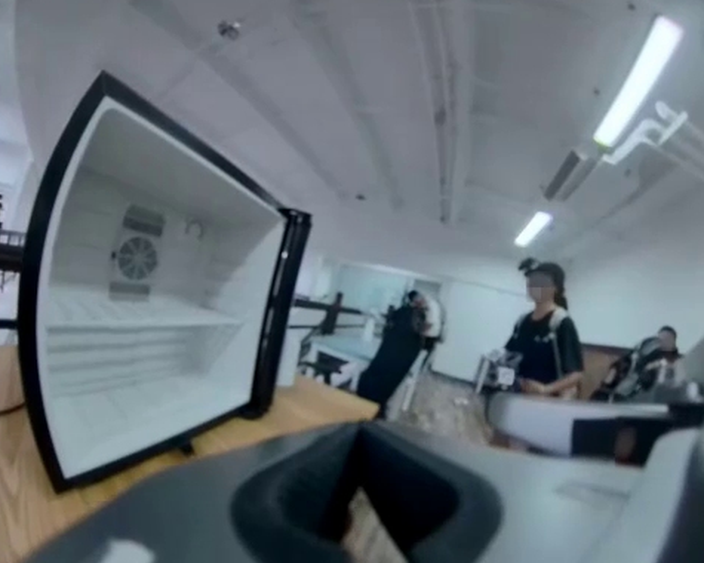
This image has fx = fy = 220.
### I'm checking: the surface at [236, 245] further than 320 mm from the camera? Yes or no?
yes

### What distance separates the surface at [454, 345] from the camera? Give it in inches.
about 165.1 in

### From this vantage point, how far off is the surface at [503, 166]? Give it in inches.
about 107.2 in

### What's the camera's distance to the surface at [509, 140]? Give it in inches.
about 88.0 in

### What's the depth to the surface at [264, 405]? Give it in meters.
about 0.429 m

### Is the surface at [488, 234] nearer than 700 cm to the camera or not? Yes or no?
yes

